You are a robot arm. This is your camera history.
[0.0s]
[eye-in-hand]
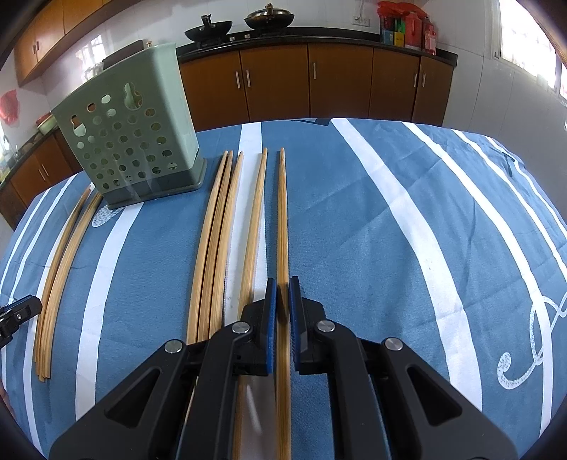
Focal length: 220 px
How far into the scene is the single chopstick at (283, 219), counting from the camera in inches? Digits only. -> 6.4
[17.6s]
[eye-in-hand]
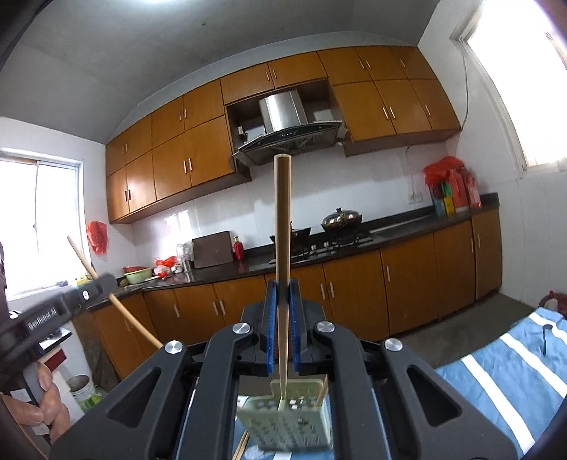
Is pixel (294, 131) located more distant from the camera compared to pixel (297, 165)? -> No
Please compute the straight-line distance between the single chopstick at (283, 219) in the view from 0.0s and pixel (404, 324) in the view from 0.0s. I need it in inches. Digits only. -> 4.4
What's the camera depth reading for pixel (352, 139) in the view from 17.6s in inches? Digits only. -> 58.3
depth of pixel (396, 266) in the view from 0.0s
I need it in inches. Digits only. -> 5.2
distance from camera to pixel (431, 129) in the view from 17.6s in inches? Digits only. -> 54.0
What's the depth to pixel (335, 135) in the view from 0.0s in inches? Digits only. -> 10.2
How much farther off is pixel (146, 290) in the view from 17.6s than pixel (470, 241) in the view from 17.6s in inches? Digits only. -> 15.3
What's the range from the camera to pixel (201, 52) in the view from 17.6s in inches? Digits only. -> 56.5
